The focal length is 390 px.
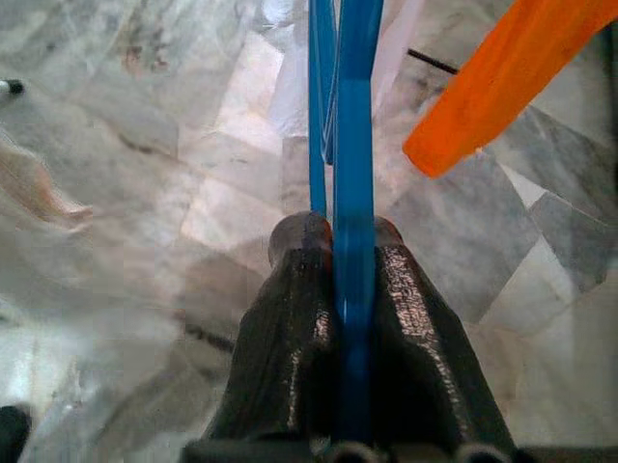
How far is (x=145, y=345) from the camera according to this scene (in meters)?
0.645

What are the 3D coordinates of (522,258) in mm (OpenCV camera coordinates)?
(483, 65, 896)

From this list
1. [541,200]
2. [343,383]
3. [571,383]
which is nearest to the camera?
[343,383]

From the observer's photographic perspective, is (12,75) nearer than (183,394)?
No

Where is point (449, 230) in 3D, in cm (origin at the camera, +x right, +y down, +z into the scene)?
(31.1, -0.1, 88.6)

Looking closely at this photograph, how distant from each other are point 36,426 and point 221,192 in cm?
48.7

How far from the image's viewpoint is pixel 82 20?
3.139 ft

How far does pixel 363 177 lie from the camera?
7.3 centimetres

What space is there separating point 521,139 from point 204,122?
84.7cm

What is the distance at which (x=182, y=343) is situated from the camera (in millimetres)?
658

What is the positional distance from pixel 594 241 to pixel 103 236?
3.634 feet

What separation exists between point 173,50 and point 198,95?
163 mm

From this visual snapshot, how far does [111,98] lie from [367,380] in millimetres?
978

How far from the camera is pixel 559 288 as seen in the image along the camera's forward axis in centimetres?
88.4

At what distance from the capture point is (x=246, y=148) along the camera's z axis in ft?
2.862

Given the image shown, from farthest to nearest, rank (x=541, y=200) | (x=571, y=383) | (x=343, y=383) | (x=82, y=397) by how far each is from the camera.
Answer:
1. (x=541, y=200)
2. (x=571, y=383)
3. (x=82, y=397)
4. (x=343, y=383)

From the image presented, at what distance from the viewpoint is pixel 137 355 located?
0.636m

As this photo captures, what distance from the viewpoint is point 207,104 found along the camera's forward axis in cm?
90.7

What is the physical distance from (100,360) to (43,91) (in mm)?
612

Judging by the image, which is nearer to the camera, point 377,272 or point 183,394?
point 377,272

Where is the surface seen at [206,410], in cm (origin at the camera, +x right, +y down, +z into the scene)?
(-17.0, 28.7, 62.1)

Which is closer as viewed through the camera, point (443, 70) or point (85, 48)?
point (85, 48)

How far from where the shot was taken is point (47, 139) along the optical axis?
2.596ft
